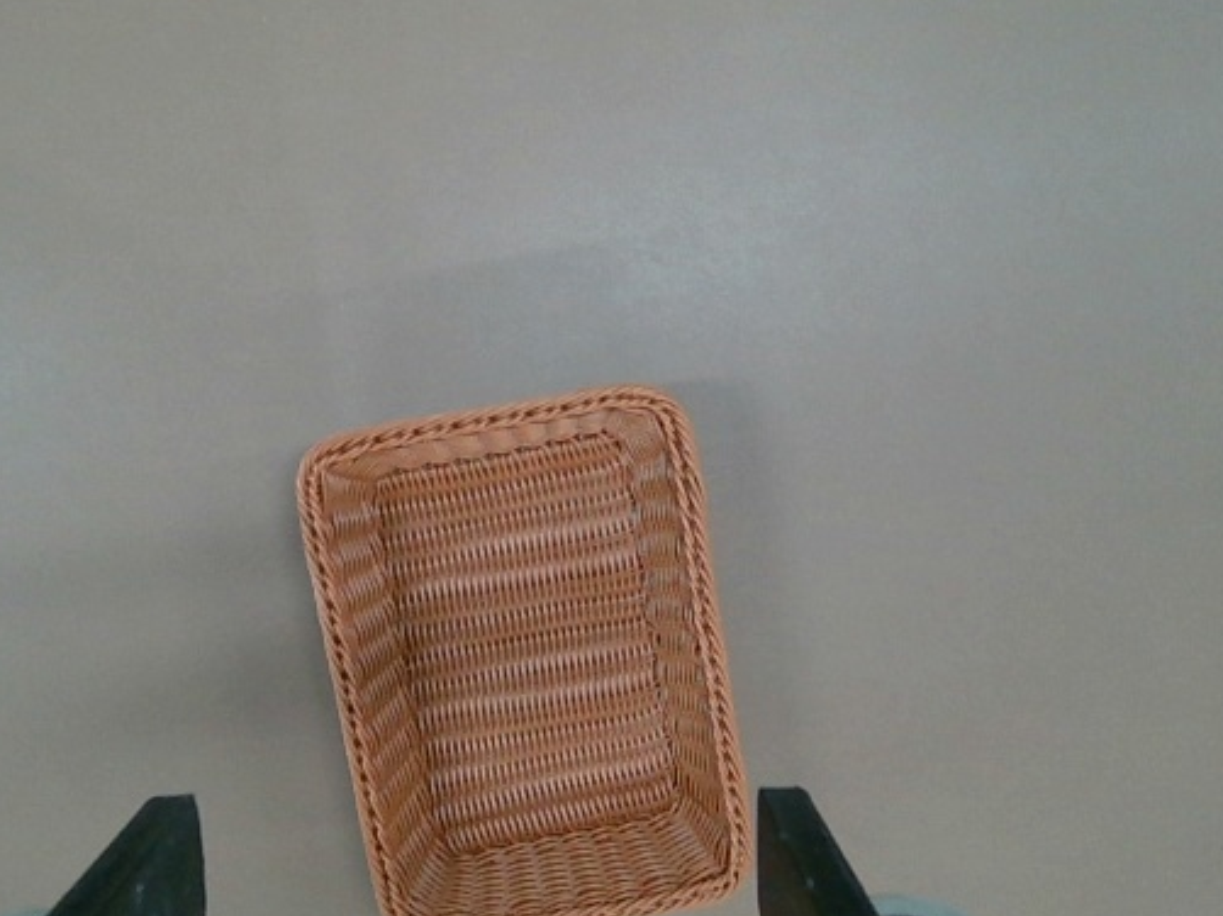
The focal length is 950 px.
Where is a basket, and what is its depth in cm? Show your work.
Pixel: (507, 556)
Edges: (339, 700), (721, 635)
Apparent size = √((721 - 339)² + (700 - 635)²) = 387 px
Real size ≈ 24.3 cm
Distance = focal length × real size / apparent size = 950 × 24.3 / 387 = 59.7 cm
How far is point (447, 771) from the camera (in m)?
0.65
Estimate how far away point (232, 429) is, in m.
0.64
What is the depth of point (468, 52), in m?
0.61
